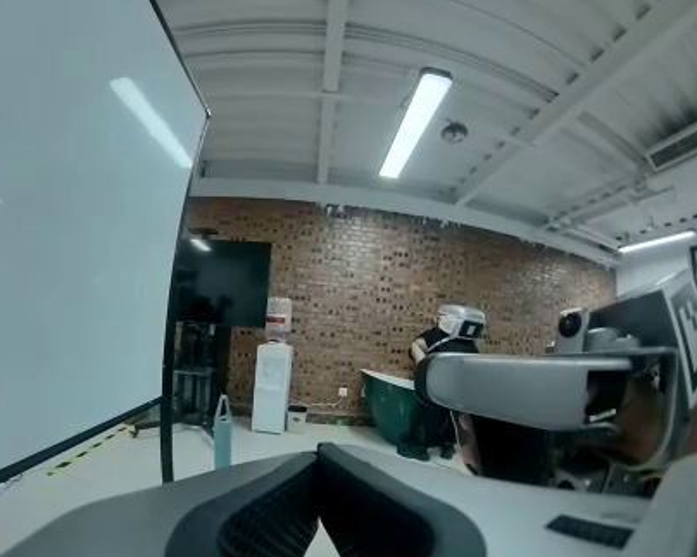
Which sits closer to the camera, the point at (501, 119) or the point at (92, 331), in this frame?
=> the point at (92, 331)
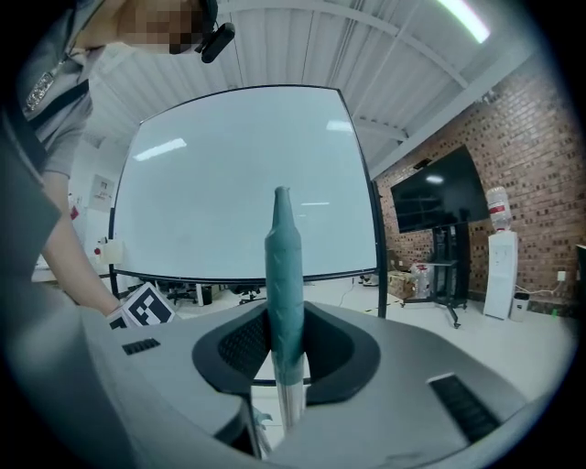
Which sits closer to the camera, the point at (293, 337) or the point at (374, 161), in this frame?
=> the point at (293, 337)
